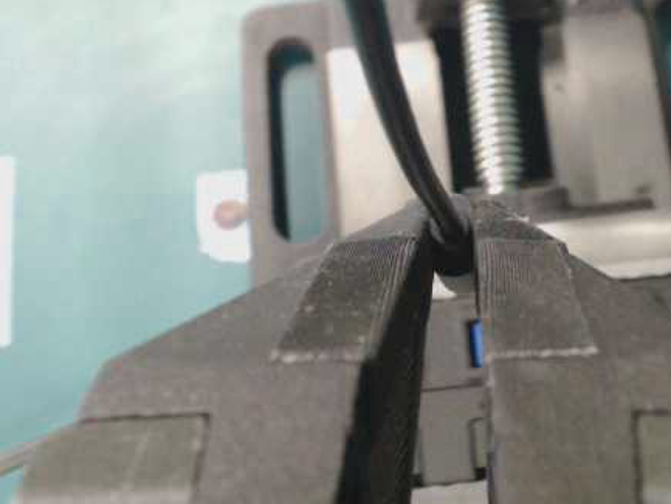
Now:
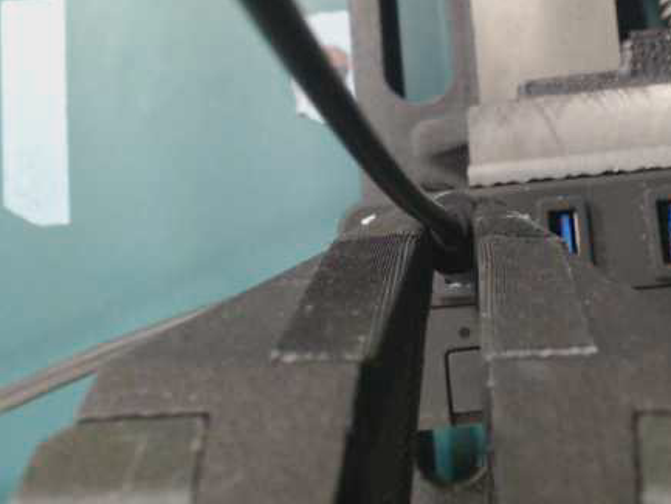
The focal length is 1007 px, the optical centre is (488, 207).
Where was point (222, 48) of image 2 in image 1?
[143, 201]
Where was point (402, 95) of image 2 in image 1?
[287, 238]
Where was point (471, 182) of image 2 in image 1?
hidden
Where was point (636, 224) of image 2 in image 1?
[451, 337]
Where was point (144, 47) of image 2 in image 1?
[79, 200]
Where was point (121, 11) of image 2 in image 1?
[61, 171]
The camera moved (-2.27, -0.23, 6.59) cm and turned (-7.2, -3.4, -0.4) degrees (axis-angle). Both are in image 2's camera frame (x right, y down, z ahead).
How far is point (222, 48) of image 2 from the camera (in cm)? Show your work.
Match in image 1: (143, 201)
Lens distortion: small
Without the rotation = (143, 201) rotated by (7.2, 3.4, 0.4) degrees = (206, 73)
Disparity in y = 73 − 48 = 25 px
Pixels from centre = 73 − 207 = -134 px
Depth = (focal length × move down − pixels from centre × move ahead) / disparity = (1007 × (-0.23) − (-134) × 6.59) / 25 = (-231.61 − (-883.06)) / 25 = 651.45 / 25 = 26.1 cm
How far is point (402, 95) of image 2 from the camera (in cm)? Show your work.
Match in image 1: (287, 238)
Lens distortion: small
Without the rotation = (287, 238) rotated by (7.2, 3.4, 0.4) degrees = (348, 110)
Disparity in x = 348 − 402 = -54 px
Pixels from centre = 348 − 488 = -140 px
Depth = (focal length × move right − pixels from centre × move ahead) / disparity = (1007 × (-2.27) − (-140) × 6.59) / (-54) = (-2285.89 − (-922.6)) / (-54) = -1363.29 / (-54) = 25.2 cm
